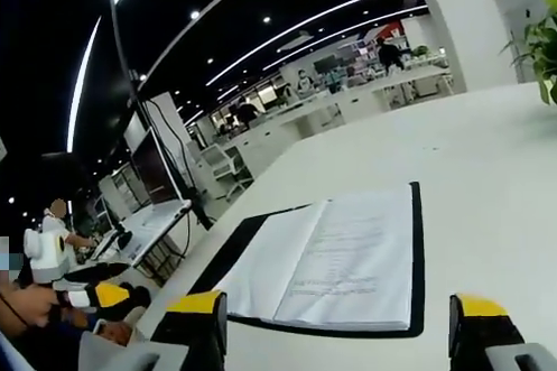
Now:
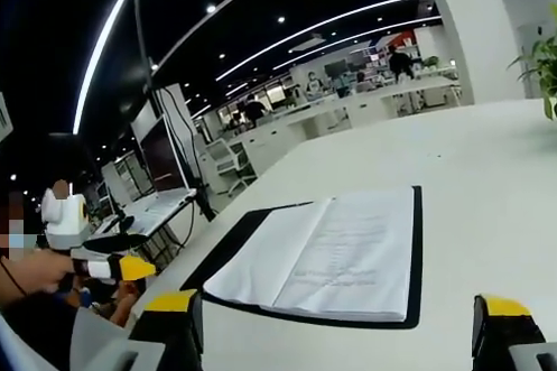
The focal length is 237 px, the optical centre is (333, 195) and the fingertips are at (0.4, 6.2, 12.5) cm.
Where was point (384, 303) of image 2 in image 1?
[387, 311]
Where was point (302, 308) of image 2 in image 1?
[302, 320]
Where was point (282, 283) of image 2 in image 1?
[282, 294]
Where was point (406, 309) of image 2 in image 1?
[409, 317]
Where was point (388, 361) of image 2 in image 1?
out of view
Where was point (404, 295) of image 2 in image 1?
[406, 302]
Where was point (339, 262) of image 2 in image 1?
[338, 269]
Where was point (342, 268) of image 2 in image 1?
[341, 275]
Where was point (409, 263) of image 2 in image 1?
[410, 267]
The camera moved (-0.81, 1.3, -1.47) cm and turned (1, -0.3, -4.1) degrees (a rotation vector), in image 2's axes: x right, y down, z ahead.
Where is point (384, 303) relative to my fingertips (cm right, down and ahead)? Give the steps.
Match in image 1: (387, 311)
Lens distortion: too large to triangulate
Estimated depth ≈ 24.8 cm
Right of the camera ≈ 5.8 cm
Down from the camera ≈ 12.4 cm
From the fingertips = (right, down, depth) − fingertips = (5.8, 12.4, 24.8) − (0.4, 6.2, 12.5) = (5.4, 6.2, 12.3) cm
Is that point where the fingertips would close? no
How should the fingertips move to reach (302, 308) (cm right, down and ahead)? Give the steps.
Match in image 1: (302, 320)
Lens distortion: too large to triangulate
Estimated depth ≈ 28.3 cm
Right of the camera ≈ -4.1 cm
Down from the camera ≈ 14.8 cm
From the fingertips = (right, down, depth) − fingertips = (-4.1, 14.8, 28.3) − (0.4, 6.2, 12.5) = (-4.5, 8.6, 15.8) cm
Is that point where the fingertips would close? no
